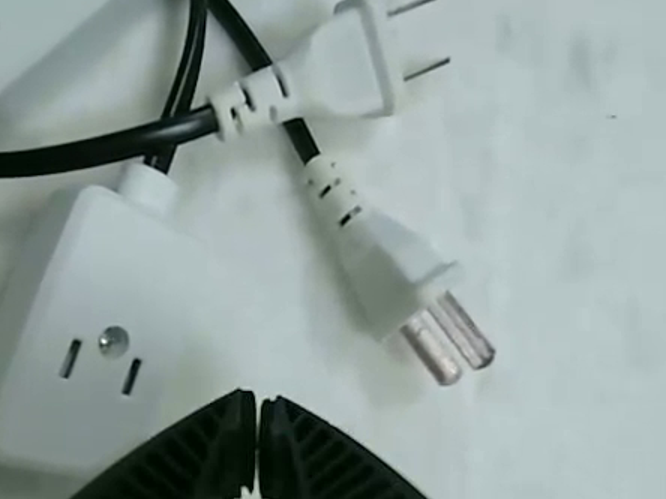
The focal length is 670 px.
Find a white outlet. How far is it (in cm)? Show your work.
Pixel: (87, 339)
Opposite edges: (42, 467), (149, 170)
Apparent span = √((149 − 42)² + (467 − 170)²) = 316 px
Actual span ≈ 5.5 cm
Distance from the camera = focal length × actual span / apparent span = 670 × 5.5 / 316 = 11.7 cm
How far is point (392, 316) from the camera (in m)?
0.127
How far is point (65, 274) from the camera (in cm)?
11.0
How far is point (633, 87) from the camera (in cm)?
15.1
